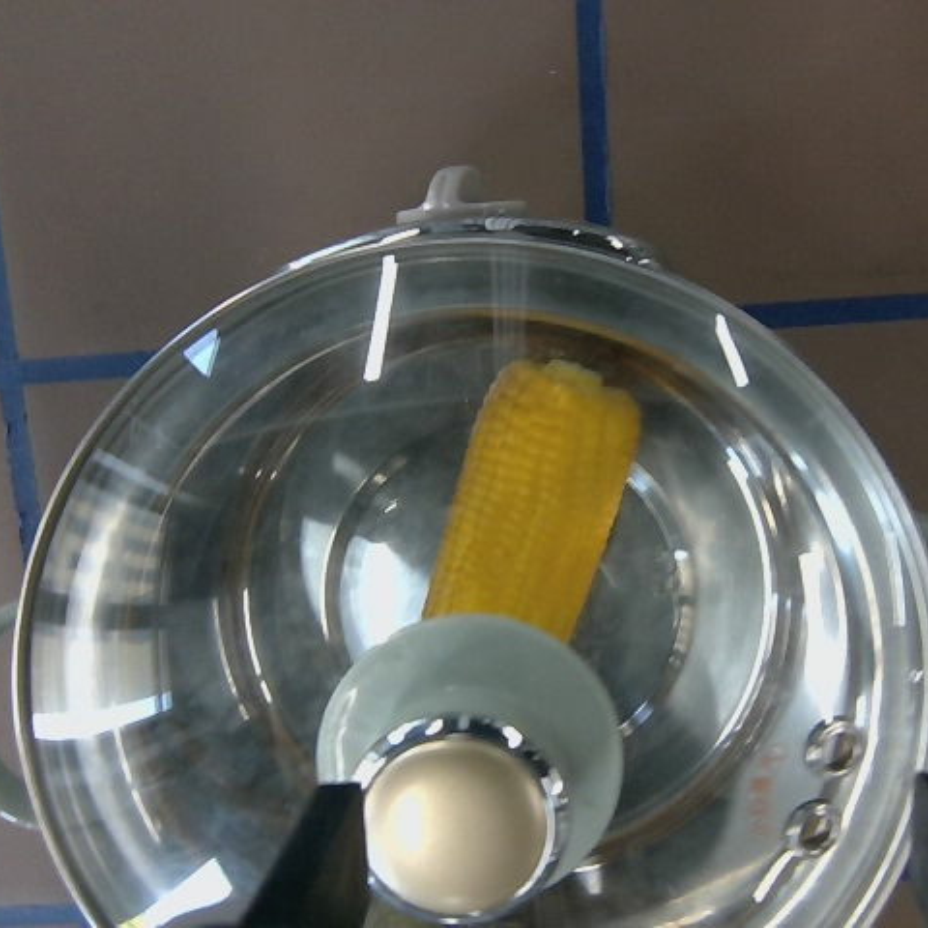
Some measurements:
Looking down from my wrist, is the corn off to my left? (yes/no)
Yes.
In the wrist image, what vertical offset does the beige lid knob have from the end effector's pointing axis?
Nudge it 0.8 cm down.
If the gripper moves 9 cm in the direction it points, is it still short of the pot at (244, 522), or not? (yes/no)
Yes.
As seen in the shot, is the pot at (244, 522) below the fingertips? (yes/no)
No.
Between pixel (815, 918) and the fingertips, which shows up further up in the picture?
In the picture, the fingertips appear further up.
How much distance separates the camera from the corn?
Depth: 25.9 cm.
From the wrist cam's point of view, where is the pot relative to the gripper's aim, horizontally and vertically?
It needs 11.3 cm left and 2.9 cm up.
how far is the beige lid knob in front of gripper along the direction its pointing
Roughly 1.0 cm.
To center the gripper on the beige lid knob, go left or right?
Easy: left.
